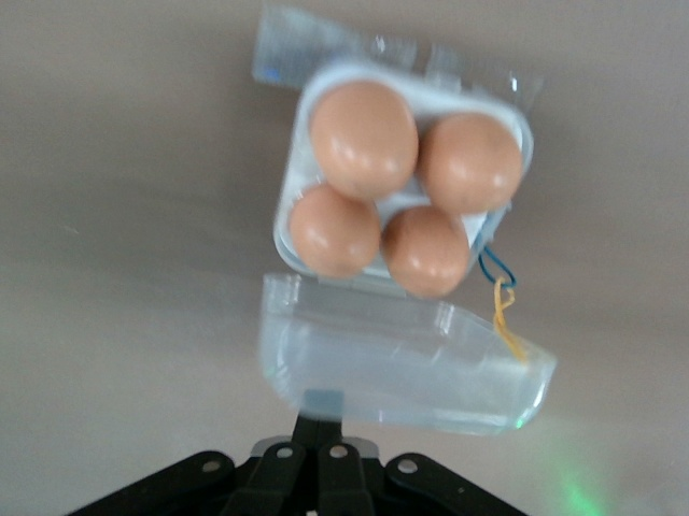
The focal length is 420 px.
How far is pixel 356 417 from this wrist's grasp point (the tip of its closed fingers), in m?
0.016

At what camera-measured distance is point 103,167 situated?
0.204m

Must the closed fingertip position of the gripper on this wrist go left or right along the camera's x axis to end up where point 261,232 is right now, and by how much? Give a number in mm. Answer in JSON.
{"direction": "left", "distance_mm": 38}

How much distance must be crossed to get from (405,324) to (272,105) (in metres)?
0.130

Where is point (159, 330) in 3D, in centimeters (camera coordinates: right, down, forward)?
(-12.4, 4.5, 27.5)

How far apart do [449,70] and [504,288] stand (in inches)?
5.67

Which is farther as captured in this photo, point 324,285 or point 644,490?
point 644,490

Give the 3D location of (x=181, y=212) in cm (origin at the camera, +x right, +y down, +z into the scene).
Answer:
(-8.9, -2.7, 22.2)

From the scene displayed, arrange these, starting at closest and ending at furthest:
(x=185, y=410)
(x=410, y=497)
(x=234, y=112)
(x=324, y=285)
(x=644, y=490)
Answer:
(x=410, y=497) < (x=234, y=112) < (x=324, y=285) < (x=185, y=410) < (x=644, y=490)

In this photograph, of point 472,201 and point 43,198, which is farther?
point 43,198

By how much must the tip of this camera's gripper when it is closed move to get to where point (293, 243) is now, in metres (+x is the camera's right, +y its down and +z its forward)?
(-0.015, -0.071, 0.028)

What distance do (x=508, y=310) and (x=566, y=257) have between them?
52 mm

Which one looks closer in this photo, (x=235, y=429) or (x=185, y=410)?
(x=185, y=410)

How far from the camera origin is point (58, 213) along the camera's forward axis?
0.713ft

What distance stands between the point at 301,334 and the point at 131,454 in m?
0.281

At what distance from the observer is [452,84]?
0.183m

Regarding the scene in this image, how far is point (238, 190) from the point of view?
21.7 cm

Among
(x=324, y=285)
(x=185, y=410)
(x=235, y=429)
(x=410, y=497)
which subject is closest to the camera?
(x=410, y=497)

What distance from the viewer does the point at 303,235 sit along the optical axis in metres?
0.181

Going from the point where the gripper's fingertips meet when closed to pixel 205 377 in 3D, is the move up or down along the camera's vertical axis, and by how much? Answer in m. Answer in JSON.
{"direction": "down", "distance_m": 0.023}

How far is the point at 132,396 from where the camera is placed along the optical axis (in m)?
0.315

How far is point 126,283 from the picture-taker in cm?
24.9

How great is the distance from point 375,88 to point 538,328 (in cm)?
22.1

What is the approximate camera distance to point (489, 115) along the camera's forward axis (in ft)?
0.568

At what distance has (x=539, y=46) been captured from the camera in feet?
0.602

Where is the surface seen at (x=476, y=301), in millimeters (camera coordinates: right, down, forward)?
(85, 26, 276)

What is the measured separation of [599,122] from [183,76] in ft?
0.655
